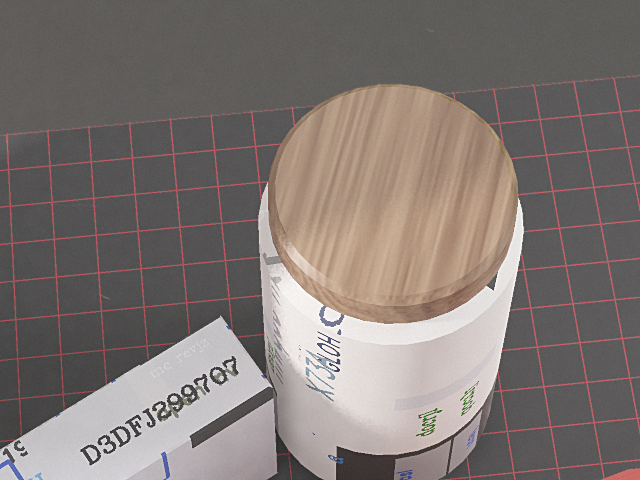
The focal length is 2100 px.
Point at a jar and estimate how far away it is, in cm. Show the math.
Position in the image: (387, 282)
Endpoints: (261, 282), (514, 282)
Span in pixels = 514 - 261 = 253 px
True span ≈ 6.9 cm
Depth = focal length × true span / span in pixels = 2100 × 6.9 / 253 = 57.3 cm
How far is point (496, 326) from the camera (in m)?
0.577
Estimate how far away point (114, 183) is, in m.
0.710
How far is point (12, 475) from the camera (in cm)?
58.7
